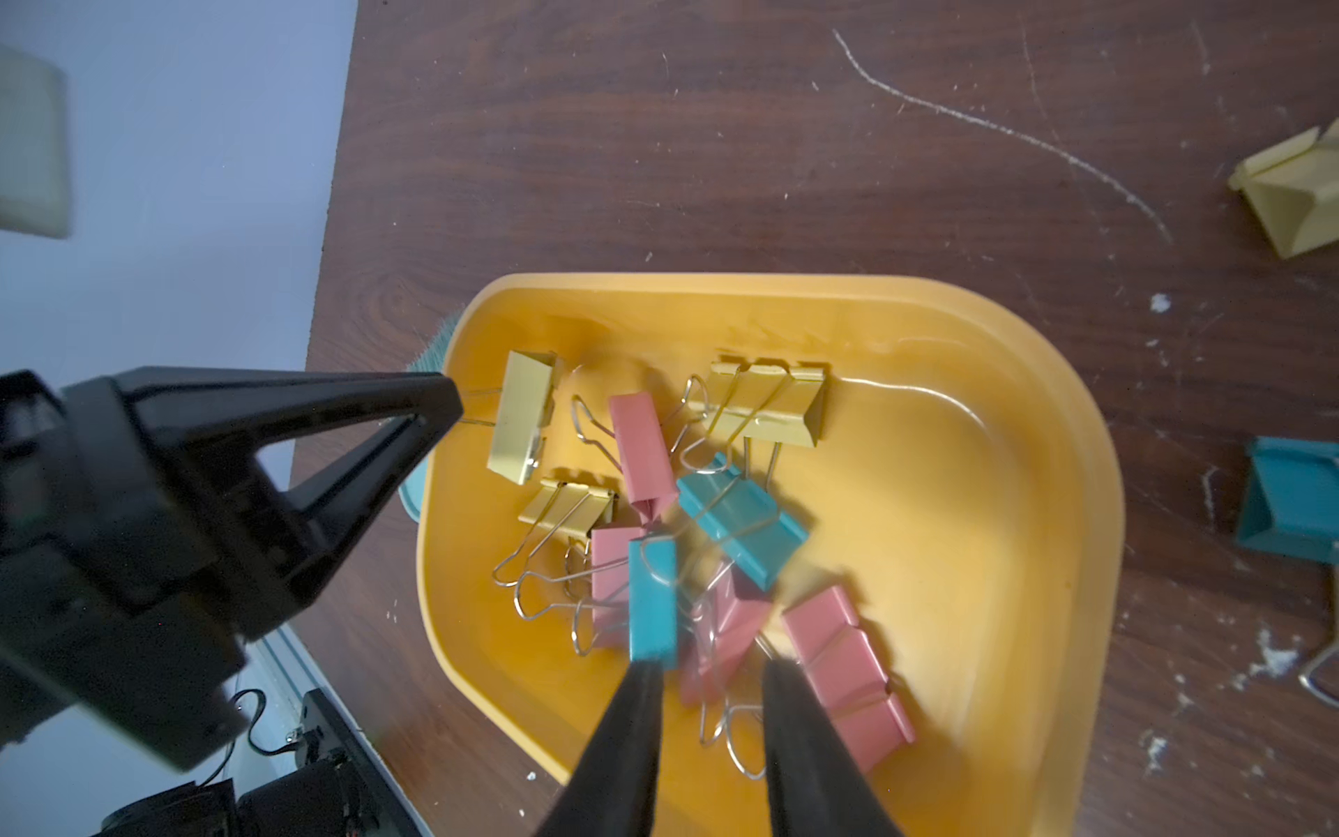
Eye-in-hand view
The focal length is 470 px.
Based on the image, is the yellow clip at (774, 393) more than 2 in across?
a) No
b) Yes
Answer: a)
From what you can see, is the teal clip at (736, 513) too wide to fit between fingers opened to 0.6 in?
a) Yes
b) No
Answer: a)
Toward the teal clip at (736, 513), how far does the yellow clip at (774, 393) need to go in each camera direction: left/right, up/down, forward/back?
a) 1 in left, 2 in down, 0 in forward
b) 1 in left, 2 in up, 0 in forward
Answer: a)
